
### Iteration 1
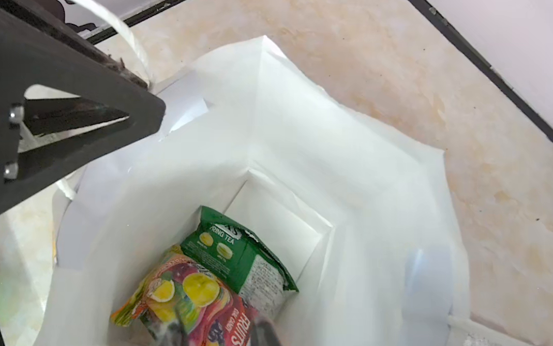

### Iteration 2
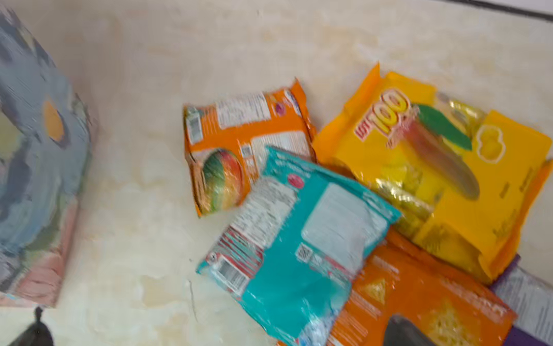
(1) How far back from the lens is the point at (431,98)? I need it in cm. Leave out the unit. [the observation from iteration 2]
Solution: 37.7
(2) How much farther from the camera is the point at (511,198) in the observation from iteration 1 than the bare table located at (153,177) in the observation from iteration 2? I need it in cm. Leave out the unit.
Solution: 12.0

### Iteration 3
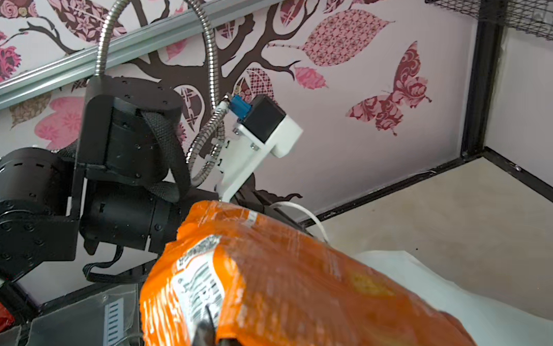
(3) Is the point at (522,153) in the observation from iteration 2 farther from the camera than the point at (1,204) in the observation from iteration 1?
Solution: Yes.
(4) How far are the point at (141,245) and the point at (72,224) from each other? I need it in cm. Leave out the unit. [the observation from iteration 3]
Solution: 5.7

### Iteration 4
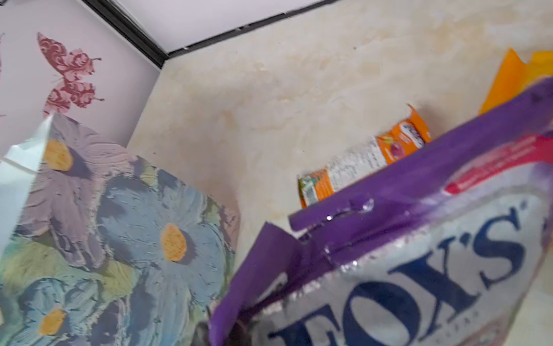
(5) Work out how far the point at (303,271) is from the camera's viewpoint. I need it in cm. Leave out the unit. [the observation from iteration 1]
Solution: 42.5

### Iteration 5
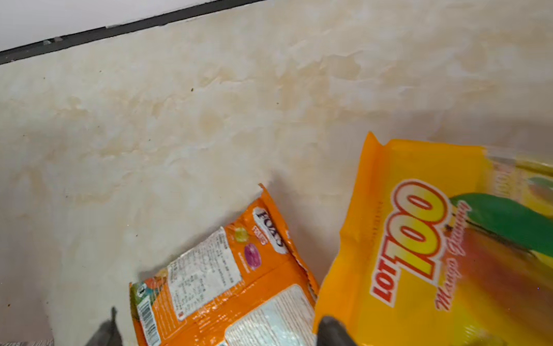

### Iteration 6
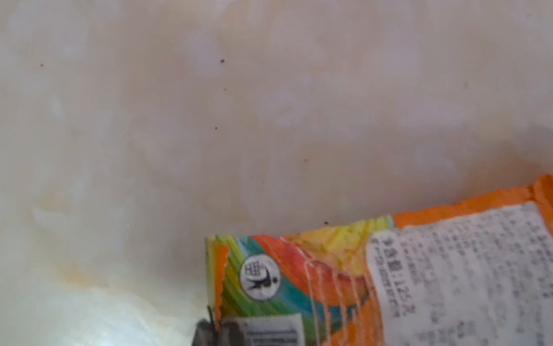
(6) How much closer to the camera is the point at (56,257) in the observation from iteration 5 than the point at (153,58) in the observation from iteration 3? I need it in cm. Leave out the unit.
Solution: 17.9
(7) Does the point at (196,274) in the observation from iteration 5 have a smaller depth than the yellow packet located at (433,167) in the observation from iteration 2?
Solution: Yes.
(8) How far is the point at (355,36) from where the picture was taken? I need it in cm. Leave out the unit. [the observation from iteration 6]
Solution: 12.6
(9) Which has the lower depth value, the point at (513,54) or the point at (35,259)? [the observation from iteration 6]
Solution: point at (35,259)
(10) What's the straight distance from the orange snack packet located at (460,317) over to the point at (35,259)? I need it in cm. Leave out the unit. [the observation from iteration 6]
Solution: 12.7
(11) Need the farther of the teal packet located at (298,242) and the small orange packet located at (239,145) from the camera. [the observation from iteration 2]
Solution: small orange packet
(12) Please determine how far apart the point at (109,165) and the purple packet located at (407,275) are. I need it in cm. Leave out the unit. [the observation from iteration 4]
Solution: 28.4
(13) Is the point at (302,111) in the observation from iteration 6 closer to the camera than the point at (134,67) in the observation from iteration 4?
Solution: Yes.
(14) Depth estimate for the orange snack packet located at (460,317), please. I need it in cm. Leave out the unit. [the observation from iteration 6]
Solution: 10.4
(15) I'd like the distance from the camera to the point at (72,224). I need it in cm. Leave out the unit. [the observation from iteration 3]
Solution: 22.6
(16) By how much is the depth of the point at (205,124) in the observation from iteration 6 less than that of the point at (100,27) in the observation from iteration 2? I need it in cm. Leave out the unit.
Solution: 36.5
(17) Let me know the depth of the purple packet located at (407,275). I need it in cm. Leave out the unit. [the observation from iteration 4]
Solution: 9.7
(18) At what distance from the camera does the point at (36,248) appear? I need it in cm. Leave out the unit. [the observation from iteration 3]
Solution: 22.4
